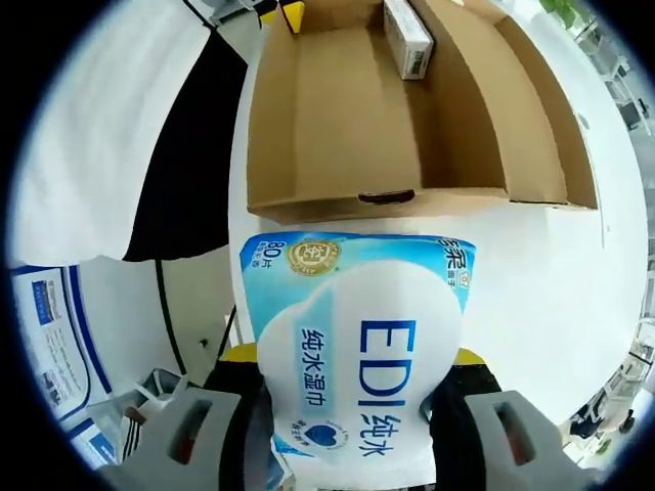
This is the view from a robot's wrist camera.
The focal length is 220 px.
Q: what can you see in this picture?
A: there's a brown cardboard box with a small white box in it, a blue and white pack of wipes, a white table, some white and black fabric, and parts of a gripper.
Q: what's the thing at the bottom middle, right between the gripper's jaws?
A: it's a blue and white plastic pack of wet wipes with chinese writing on it.
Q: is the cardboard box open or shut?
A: open
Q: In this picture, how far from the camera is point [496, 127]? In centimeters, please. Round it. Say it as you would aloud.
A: Nine centimetres
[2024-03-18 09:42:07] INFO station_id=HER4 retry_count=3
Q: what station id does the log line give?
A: HER4
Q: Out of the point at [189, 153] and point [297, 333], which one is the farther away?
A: The point at [189, 153]
